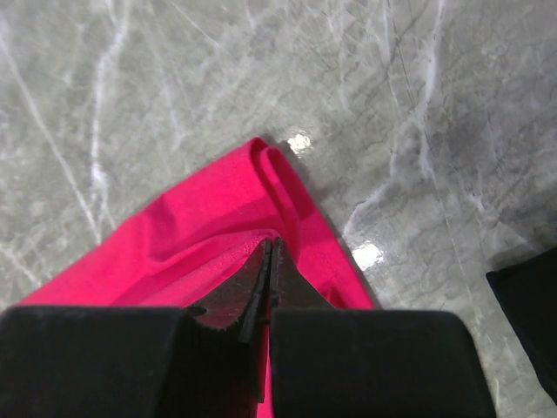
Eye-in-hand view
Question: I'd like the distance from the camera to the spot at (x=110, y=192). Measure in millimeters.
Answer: 245 mm.

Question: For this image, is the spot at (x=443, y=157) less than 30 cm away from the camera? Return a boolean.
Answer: True

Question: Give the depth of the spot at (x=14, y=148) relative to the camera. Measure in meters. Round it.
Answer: 0.26 m.

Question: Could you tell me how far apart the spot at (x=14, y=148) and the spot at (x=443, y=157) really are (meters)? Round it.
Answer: 0.31 m.

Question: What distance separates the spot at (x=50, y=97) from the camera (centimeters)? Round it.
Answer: 24 cm.

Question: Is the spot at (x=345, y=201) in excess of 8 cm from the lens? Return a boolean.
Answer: True

